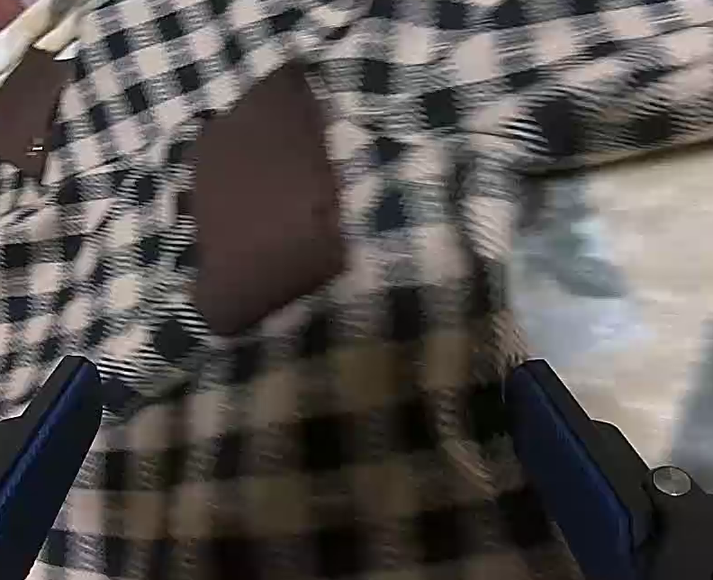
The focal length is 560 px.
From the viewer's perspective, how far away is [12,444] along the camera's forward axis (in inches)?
3.09

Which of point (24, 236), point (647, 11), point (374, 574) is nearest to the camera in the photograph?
point (374, 574)

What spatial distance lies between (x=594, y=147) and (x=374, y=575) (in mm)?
122

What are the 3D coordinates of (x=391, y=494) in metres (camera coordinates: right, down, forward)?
(0.009, 0.050, 0.129)

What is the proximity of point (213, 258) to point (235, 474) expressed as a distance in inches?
2.75

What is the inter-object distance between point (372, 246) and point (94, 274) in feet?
0.42

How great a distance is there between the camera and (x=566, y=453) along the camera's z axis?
90 millimetres

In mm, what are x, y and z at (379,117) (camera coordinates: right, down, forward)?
(8, -54, 169)

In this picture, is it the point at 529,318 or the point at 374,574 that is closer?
the point at 374,574

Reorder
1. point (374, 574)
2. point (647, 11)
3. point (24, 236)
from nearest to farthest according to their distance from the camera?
point (374, 574) → point (647, 11) → point (24, 236)

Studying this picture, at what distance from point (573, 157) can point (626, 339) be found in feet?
0.17

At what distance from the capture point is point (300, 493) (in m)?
0.14

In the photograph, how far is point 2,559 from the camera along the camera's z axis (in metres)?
0.06

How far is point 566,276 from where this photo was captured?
14.7 cm

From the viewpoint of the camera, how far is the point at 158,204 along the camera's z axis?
0.21 metres

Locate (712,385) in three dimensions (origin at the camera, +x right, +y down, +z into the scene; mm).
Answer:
(90, 27, 118)

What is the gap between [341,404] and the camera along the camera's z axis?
13.8cm

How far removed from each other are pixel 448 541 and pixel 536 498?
0.02 metres

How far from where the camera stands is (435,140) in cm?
14.9

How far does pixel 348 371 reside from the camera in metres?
0.14

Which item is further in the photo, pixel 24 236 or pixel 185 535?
pixel 24 236

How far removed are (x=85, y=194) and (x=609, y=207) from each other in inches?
8.63

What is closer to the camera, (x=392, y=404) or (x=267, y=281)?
(x=392, y=404)
